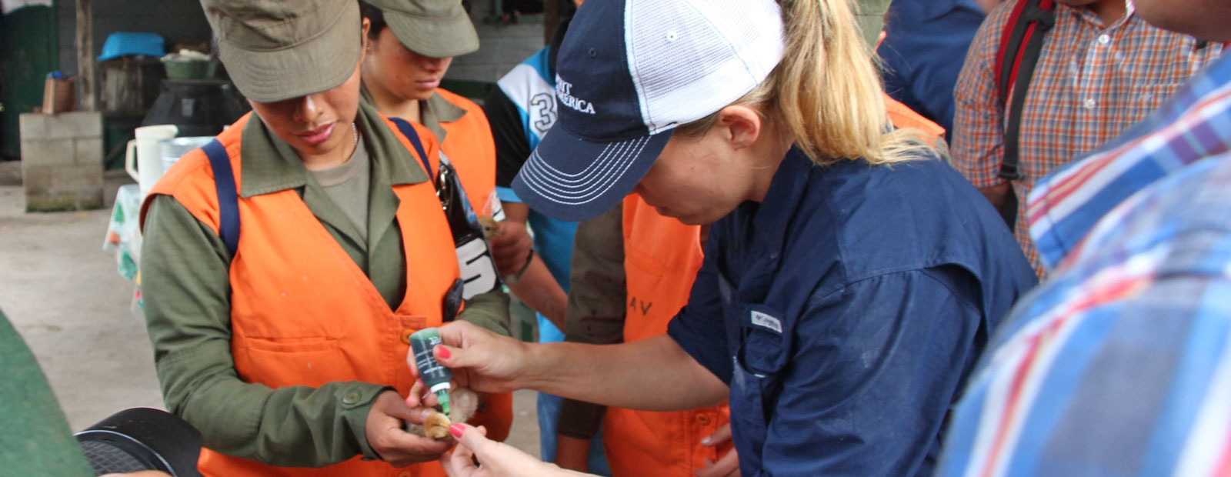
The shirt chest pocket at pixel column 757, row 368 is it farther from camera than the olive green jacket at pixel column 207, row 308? no
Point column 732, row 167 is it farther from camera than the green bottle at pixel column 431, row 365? no
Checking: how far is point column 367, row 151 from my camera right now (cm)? 177.1
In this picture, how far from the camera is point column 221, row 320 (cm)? 157.7
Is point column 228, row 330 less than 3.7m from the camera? yes
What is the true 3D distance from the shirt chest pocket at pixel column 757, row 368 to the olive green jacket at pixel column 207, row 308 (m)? 0.685
